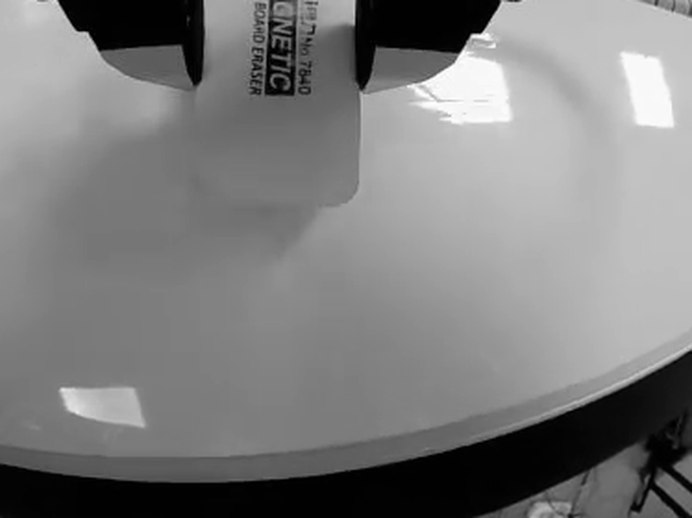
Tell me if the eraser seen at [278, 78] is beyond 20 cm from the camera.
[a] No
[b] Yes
[a]
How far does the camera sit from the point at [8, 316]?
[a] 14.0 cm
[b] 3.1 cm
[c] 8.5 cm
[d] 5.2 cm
[a]
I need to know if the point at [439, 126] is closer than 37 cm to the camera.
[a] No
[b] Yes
[b]
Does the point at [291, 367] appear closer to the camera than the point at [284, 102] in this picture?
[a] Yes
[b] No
[b]
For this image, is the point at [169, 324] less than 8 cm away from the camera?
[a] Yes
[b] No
[b]
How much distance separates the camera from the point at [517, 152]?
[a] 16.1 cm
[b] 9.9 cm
[a]
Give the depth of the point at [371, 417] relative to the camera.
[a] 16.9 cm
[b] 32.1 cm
[a]
